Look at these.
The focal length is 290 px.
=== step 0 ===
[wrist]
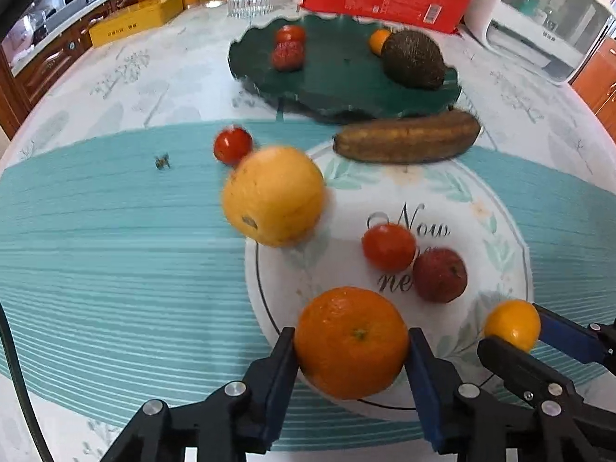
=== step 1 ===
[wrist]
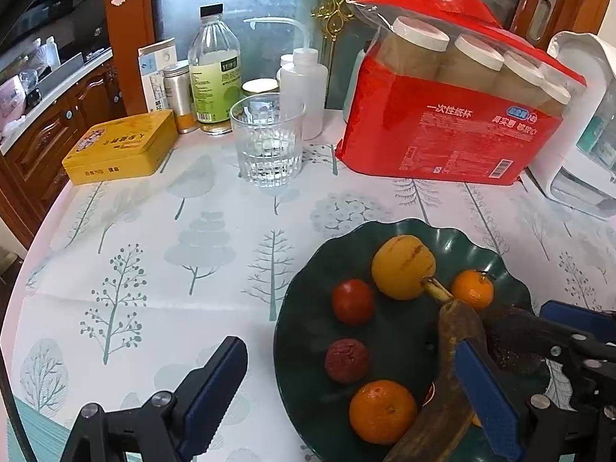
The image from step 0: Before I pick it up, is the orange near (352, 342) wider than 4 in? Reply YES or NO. NO
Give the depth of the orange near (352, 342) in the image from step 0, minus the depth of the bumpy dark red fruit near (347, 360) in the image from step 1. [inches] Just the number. -3.5
